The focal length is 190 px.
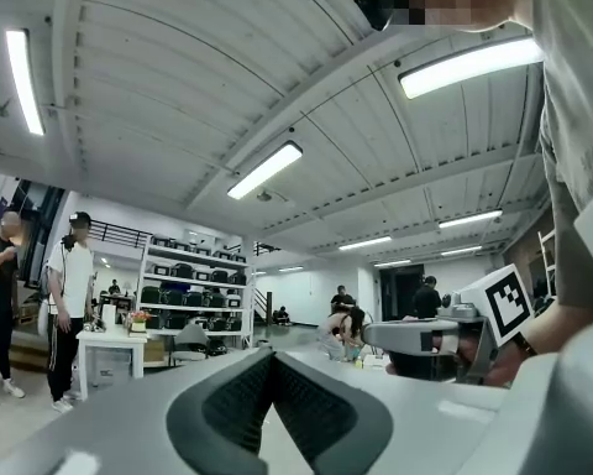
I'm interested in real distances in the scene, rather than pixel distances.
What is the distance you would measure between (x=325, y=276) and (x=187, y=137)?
16.422 ft

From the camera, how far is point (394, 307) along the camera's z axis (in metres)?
5.69

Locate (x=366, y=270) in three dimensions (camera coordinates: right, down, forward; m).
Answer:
(2.201, 0.993, 5.708)

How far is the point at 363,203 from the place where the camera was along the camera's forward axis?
10.186 feet

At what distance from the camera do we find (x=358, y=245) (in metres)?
4.43

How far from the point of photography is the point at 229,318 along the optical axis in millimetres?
3023

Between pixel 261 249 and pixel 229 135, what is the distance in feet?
13.88

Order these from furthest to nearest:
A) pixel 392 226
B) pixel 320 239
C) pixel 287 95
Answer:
1. pixel 320 239
2. pixel 392 226
3. pixel 287 95

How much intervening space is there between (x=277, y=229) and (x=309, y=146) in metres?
2.40

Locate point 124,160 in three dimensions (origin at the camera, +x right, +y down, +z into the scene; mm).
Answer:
(-2383, -1187, 1915)

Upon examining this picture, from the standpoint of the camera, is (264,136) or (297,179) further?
(297,179)

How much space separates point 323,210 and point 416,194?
172.2cm

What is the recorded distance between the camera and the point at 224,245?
222.99 inches

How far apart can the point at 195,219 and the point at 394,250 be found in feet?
18.80

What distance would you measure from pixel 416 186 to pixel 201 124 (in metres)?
2.92

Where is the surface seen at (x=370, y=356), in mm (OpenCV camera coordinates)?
(797, 1205, 1671)

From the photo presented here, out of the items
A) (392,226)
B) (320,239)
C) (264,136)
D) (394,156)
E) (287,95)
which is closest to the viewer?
(287,95)

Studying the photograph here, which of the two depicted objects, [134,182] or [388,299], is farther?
[388,299]

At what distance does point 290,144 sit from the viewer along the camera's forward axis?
1.67 metres

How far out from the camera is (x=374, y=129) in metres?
1.89

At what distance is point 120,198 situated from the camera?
2337 millimetres

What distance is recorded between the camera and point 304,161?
2421mm

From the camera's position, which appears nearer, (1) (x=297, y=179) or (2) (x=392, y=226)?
(1) (x=297, y=179)
